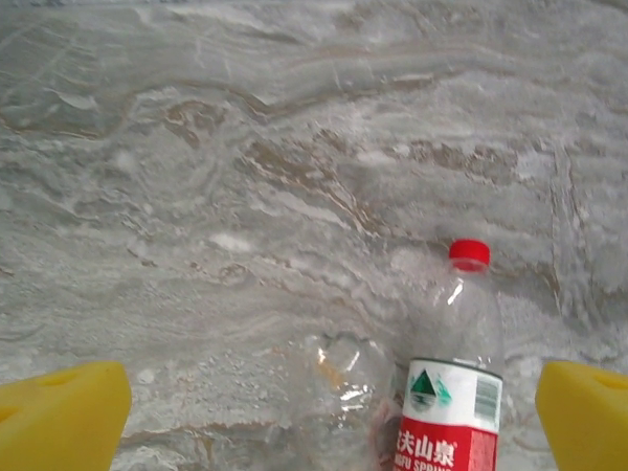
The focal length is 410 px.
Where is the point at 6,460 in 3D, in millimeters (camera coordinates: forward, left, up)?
(63, 46, -34)

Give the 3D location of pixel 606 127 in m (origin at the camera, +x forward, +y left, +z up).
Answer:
(0.462, -0.341, 0.126)

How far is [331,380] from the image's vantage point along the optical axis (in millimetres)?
311

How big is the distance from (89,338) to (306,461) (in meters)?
0.17

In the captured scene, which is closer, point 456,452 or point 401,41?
point 456,452

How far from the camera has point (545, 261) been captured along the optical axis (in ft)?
1.26

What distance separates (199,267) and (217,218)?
4.3 cm

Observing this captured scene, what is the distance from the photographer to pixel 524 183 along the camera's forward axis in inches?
16.17

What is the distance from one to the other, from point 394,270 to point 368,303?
37 mm

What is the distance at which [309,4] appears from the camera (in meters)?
0.44

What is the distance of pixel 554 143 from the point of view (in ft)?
1.44

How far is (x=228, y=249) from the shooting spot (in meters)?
0.33

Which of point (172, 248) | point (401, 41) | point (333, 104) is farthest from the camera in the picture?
point (401, 41)

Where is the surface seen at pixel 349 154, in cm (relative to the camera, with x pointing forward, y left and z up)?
(38.3, -3.3, 7.6)

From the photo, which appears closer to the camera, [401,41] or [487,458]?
[487,458]

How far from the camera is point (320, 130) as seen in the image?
1.267 ft

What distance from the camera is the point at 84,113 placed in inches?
13.70

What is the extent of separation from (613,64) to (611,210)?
220mm

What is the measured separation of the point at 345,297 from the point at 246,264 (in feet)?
0.28

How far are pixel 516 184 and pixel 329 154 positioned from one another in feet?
0.64

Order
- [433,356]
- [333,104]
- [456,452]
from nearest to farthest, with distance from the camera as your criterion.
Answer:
[456,452]
[433,356]
[333,104]

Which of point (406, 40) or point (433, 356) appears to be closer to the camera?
point (433, 356)

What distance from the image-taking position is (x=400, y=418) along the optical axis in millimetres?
309
